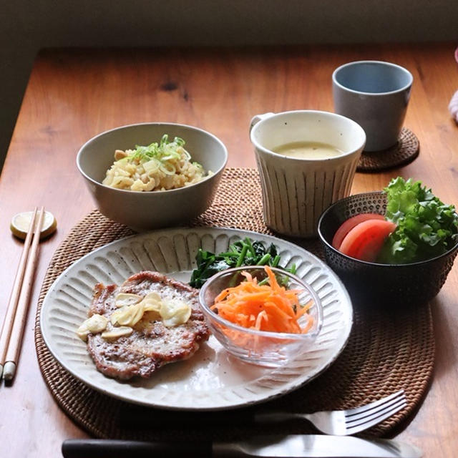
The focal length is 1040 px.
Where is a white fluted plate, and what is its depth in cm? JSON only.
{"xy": [210, 358], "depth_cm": 80.4}
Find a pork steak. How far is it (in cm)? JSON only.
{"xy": [146, 331], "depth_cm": 80.7}
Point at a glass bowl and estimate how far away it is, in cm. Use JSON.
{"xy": [256, 338], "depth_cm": 76.6}
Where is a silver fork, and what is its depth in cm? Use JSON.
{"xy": [343, 416], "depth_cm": 74.6}
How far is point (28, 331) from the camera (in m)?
0.849
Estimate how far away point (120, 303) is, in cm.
83.4
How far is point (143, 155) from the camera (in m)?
0.959
